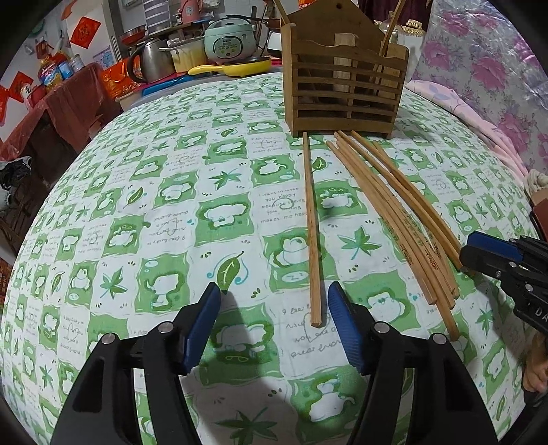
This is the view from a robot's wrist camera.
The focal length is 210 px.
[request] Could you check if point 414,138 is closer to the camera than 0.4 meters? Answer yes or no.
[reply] Yes
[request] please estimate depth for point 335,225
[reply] 15.2 centimeters
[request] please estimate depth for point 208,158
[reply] 20.8 centimeters
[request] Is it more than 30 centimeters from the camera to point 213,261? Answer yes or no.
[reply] No
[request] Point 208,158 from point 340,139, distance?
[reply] 15.1 centimeters
